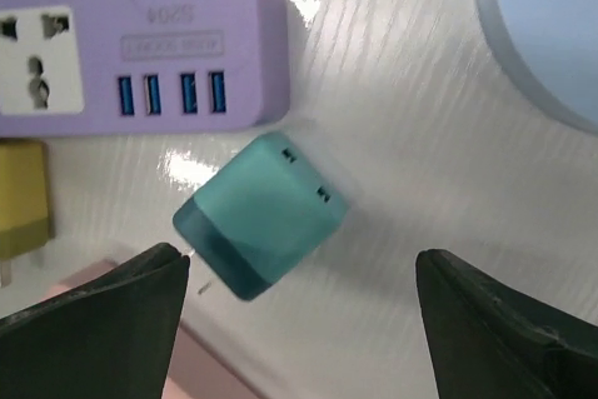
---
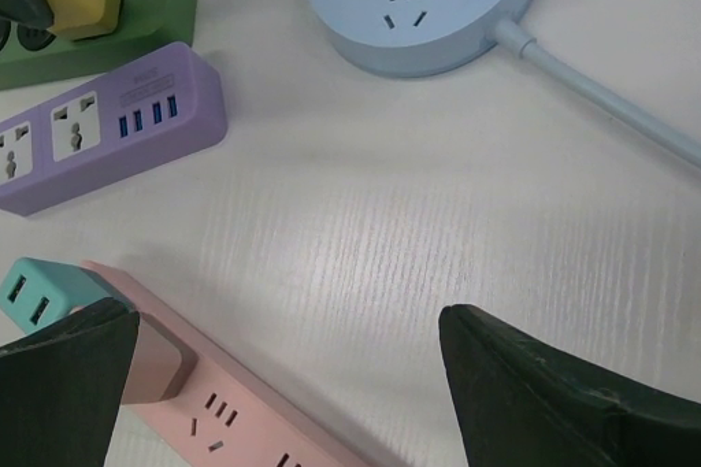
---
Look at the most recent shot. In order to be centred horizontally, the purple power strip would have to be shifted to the right.
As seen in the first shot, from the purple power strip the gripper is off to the right.
